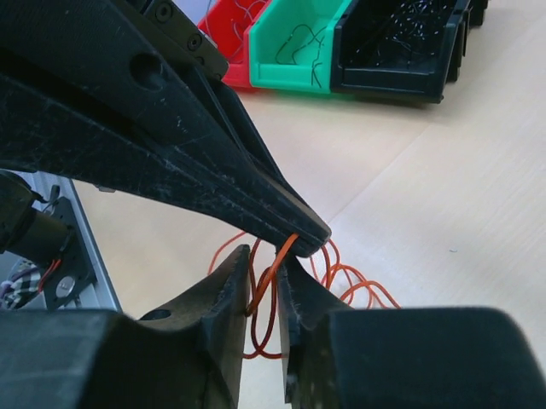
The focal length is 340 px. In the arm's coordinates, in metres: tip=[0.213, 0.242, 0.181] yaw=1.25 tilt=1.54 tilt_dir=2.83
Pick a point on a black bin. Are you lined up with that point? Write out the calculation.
Black bin: at (392, 81)
Spot straight below the gripper: (343, 343)
Gap right in the picture ≈ 0.094 m
Gap up in the picture ≈ 0.228 m
Picture right, in the arm's axes = (cos(yaw), sin(yaw)) = (cos(1.25), sin(1.25)) = (0.315, 0.949)
Picture up, in the arm's axes = (-sin(yaw), cos(yaw)) = (-0.949, 0.315)
Move = gap right × picture right + gap up × picture up = 0.094 × (0.315, 0.949) + 0.228 × (-0.949, 0.315) = (-0.187, 0.161) m
Goal = tip + move = (0.213, 0.242) + (-0.187, 0.161) = (0.026, 0.403) m
Distance to move = √((-0.187)² + 0.161²) = 0.247 m
Lined up (within 0.02 m)? 0.247 ≥ 0.02, so no
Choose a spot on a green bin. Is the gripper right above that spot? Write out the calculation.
Green bin: at (294, 78)
Spot straight below the gripper: (343, 343)
Gap right in the picture ≈ -0.007 m
Gap up in the picture ≈ 0.294 m
Picture right, in the arm's axes = (cos(yaw), sin(yaw)) = (cos(1.25), sin(1.25)) = (0.315, 0.949)
Picture up, in the arm's axes = (-sin(yaw), cos(yaw)) = (-0.949, 0.315)
Move = gap right × picture right + gap up × picture up = -0.007 × (0.315, 0.949) + 0.294 × (-0.949, 0.315) = (-0.281, 0.086) m
Goal = tip + move = (0.213, 0.242) + (-0.281, 0.086) = (-0.068, 0.328) m
Distance to move = √((-0.281)² + 0.086²) = 0.294 m
Lined up (within 0.02 m)? 0.294 ≥ 0.02, so no
